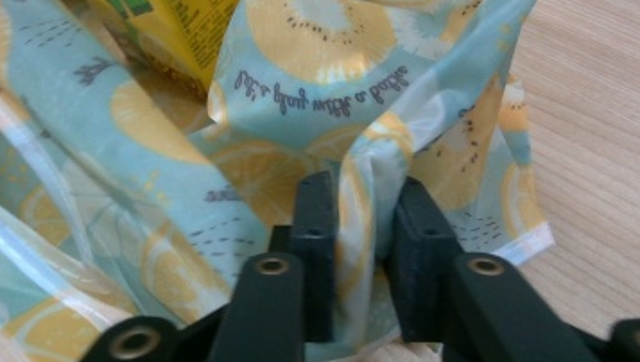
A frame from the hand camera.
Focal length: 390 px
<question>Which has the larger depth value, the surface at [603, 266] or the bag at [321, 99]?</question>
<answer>The surface at [603, 266]</answer>
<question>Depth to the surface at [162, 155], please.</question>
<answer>9.8 centimetres</answer>
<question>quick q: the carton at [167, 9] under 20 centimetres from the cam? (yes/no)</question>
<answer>Yes</answer>
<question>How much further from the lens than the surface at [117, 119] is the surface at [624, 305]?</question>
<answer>3.5 centimetres</answer>
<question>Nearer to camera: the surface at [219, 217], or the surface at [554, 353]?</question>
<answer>The surface at [554, 353]</answer>
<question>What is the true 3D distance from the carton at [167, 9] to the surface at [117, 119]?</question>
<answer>6.6 centimetres</answer>
